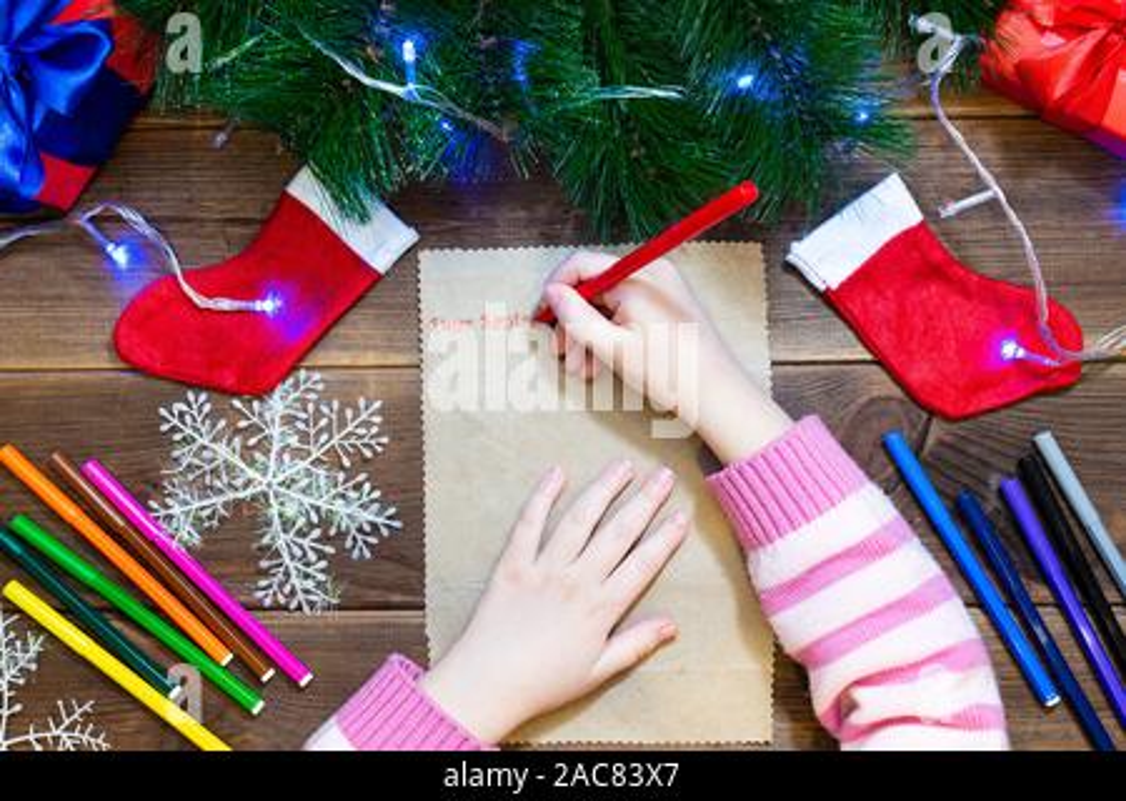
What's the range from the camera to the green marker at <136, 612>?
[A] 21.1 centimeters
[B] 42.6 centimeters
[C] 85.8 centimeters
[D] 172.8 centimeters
C
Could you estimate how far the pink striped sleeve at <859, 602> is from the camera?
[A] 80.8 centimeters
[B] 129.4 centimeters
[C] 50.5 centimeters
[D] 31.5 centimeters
A
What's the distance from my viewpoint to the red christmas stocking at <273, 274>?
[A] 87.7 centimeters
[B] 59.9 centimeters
A
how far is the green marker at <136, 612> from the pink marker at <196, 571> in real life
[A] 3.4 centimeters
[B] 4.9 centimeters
A
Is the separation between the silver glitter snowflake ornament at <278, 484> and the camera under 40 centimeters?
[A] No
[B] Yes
A
